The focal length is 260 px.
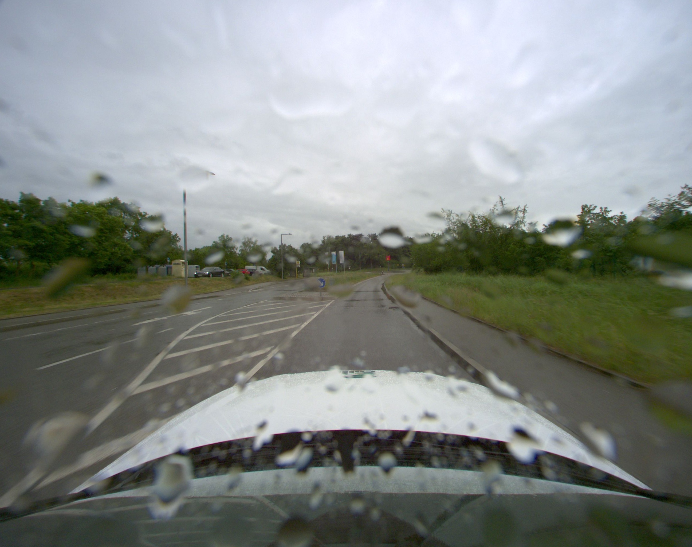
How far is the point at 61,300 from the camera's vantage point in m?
11.5

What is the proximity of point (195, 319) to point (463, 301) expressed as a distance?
9.14m

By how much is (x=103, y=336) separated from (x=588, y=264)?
22.4 meters

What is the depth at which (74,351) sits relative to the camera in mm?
5177

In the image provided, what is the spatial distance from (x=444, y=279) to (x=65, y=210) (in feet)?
96.8

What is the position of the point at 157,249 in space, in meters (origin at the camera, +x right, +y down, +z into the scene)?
(-21.32, -2.47, 28.52)

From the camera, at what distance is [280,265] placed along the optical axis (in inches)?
1844

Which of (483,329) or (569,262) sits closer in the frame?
(483,329)

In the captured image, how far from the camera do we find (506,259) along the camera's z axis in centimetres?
2270

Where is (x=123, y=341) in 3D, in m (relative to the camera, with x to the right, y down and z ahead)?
(-5.05, 1.52, 5.75)

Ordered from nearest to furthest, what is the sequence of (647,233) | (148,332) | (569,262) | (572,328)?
(572,328), (148,332), (647,233), (569,262)

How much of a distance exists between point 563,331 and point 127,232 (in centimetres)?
4250

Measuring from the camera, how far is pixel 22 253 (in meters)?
16.9

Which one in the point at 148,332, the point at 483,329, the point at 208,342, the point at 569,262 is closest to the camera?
the point at 208,342

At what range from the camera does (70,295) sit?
39.6 ft

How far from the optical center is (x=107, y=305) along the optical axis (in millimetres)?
11657

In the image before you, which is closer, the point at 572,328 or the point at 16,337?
the point at 572,328

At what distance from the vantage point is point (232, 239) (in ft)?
153

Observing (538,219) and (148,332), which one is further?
(538,219)

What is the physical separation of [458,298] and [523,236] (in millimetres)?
17819

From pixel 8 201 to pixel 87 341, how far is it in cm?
1953

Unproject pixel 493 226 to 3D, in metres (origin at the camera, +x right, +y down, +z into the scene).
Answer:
(13.06, -4.07, 23.70)

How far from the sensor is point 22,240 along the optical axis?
15070 millimetres
